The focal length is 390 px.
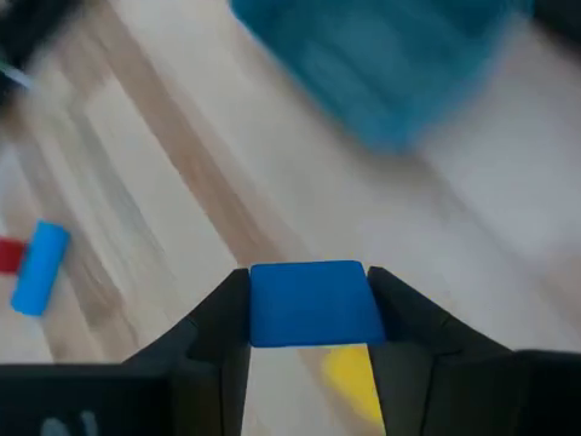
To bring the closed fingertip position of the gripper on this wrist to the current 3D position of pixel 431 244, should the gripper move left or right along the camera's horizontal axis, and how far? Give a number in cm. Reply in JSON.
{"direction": "right", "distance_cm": 7.8}

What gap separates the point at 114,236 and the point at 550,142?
29.9cm

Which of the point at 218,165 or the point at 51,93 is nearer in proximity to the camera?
the point at 218,165

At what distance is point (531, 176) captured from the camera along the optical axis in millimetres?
220

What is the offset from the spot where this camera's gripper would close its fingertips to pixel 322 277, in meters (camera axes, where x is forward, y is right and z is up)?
(-0.010, 0.006, 0.005)

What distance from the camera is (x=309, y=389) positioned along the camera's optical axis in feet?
0.760

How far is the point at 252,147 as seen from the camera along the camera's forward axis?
0.922 ft

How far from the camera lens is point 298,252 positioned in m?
0.253

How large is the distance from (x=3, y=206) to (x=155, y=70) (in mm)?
204

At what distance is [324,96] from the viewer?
26.4 centimetres

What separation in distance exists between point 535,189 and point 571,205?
0.018m

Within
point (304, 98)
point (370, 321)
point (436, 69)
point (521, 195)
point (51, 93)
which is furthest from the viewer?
point (51, 93)

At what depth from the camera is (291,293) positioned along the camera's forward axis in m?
0.096

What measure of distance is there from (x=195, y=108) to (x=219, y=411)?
0.279 metres

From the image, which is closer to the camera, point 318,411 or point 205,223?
point 318,411

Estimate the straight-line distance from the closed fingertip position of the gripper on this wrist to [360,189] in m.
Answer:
0.150

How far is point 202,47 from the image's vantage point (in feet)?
1.044

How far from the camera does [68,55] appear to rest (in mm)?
376

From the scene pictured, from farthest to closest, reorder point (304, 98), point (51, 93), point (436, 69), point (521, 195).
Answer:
point (51, 93), point (304, 98), point (436, 69), point (521, 195)

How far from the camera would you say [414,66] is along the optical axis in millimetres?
252

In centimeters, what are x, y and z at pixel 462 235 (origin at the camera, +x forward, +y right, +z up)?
(22.4, 9.5, -1.0)

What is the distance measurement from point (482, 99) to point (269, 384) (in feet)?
0.696

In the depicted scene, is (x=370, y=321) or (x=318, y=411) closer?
(x=370, y=321)

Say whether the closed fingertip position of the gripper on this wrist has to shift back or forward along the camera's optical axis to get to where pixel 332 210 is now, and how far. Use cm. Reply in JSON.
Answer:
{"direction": "forward", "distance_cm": 14.2}

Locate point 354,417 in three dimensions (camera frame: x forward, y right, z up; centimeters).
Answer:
(22.1, 3.5, -11.2)

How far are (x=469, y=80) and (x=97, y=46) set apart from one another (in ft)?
1.076

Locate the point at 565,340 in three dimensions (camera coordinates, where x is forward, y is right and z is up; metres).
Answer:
(0.199, 0.133, -0.060)
